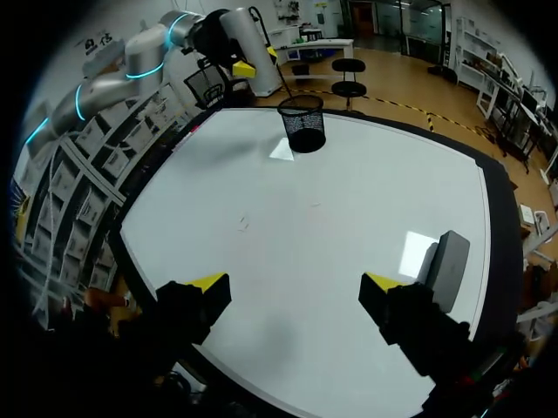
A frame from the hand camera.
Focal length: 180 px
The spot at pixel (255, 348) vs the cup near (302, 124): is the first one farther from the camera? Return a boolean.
False

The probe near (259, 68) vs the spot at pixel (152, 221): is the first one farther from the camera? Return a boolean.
False

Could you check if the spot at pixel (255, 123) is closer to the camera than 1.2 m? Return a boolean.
True

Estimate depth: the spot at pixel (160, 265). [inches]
Approximately 11.8 in.

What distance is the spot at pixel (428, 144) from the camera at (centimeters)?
Approximately 31.8 cm.

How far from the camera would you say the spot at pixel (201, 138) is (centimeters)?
Approximately 51.4 cm.

